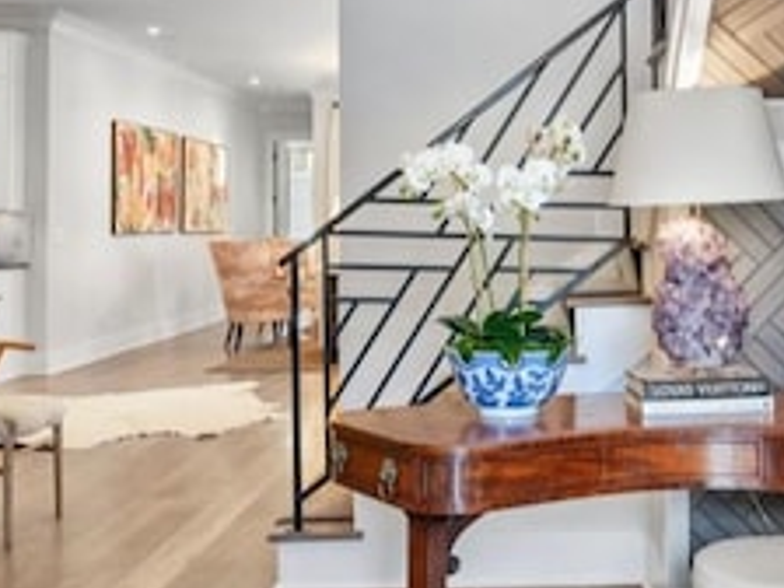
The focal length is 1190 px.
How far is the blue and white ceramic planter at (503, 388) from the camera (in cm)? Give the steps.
Edges: (454, 371), (565, 369)
Real size ≈ 24.8 cm
Size in the image = sqrt((565 - 454)^2 + (371 - 369)^2) = 111 px
Distance from the camera = focal length * real size / size in the image = 1190 * 24.8 / 111 = 265.9 cm
